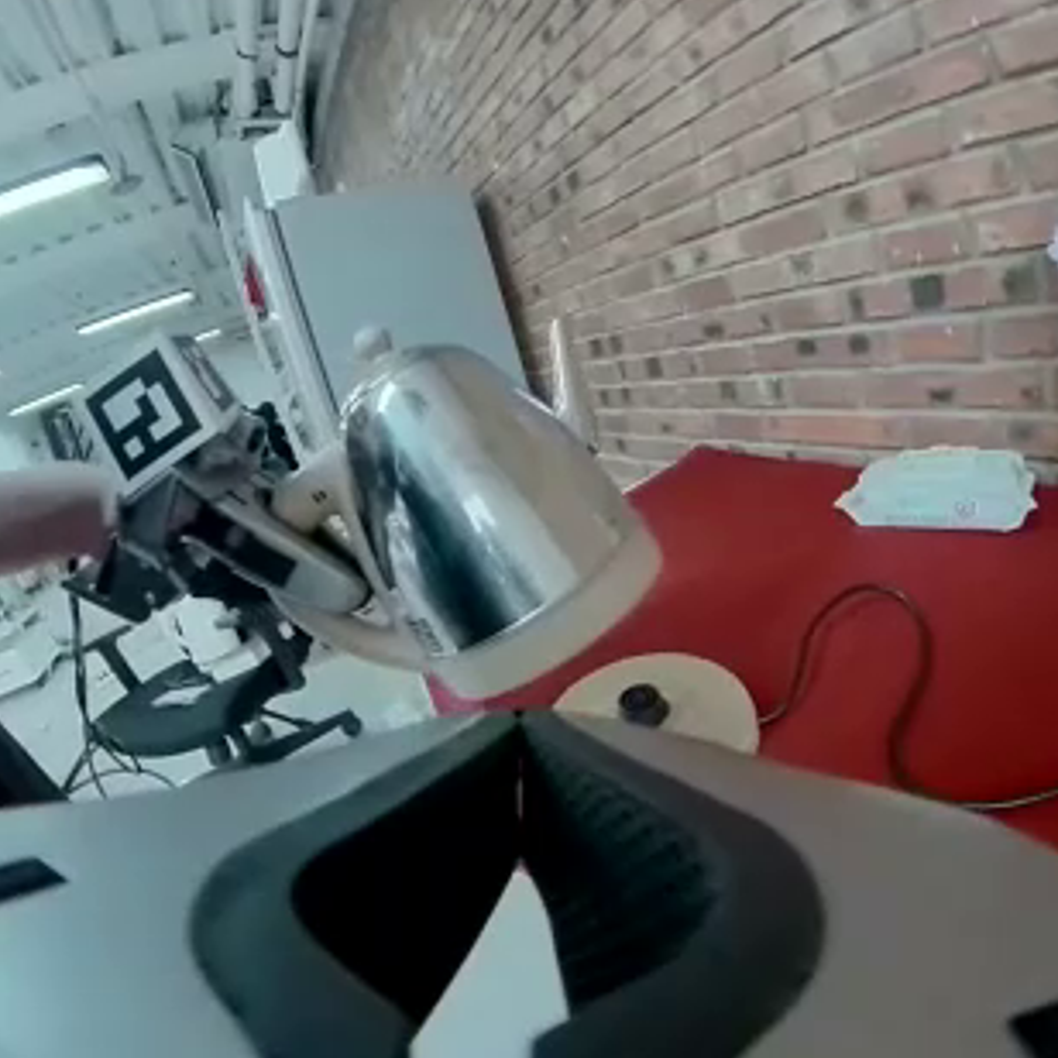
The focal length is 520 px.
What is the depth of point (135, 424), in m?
0.227
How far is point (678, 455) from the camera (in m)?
1.047
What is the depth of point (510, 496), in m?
0.251
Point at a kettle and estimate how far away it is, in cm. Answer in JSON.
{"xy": [499, 554], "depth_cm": 24.5}
